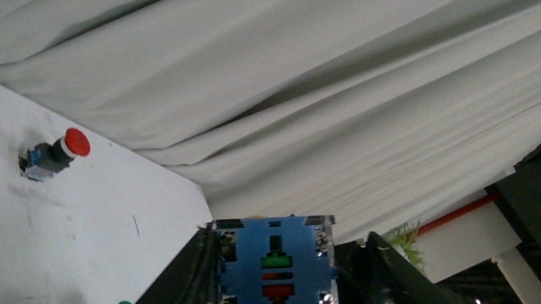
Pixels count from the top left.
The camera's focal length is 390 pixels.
Do you need to move left to be aligned with the red-capped button near (56, 153)? Yes
How far forward of the tool tip is the red-capped button near (56, 153), along the tool axis? Use meters. 0.308
